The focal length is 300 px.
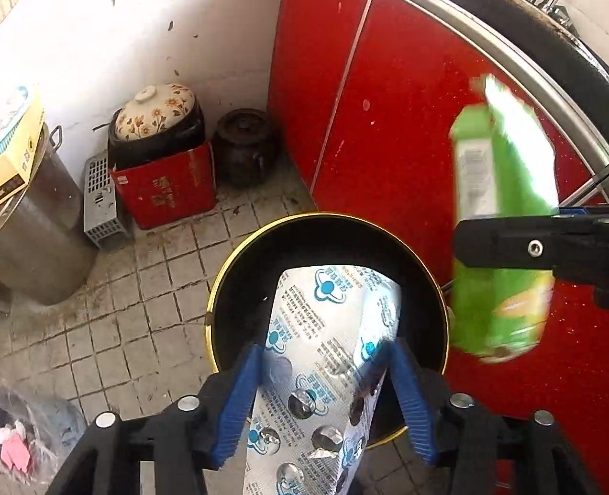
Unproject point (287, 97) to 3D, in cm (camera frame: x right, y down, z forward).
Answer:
(-5.1, -42.0, 75.0)

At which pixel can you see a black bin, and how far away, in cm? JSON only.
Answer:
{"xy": [226, 292], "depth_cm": 29.3}

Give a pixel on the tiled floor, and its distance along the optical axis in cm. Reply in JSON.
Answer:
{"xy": [130, 297], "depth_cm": 73.6}

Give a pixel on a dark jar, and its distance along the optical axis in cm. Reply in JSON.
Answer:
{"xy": [245, 146], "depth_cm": 78.6}

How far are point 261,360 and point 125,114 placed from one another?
768 millimetres

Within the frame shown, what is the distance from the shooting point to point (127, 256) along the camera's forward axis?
0.788 meters

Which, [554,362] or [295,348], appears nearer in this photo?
[295,348]

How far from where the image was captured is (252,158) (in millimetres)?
814

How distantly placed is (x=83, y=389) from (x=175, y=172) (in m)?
0.665

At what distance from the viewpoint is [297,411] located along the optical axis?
101 mm

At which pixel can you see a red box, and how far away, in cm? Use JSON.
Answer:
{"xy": [173, 187], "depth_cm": 73.9}

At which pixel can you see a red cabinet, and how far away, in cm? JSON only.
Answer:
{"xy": [417, 129], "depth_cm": 36.5}

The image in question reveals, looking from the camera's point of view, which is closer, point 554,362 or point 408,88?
point 554,362

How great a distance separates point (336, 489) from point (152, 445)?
73 mm

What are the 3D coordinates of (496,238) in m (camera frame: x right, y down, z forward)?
(0.068, -0.005, 0.089)

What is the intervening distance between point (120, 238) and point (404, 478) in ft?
3.518

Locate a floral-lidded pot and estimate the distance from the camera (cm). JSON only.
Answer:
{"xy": [154, 110], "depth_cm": 60.1}

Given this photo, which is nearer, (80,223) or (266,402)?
(266,402)

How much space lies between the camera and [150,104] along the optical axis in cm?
60.3

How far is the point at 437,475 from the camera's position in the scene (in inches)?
23.47

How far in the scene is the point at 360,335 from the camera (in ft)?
0.343

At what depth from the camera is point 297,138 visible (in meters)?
0.780

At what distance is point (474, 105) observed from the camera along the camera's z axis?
262 millimetres
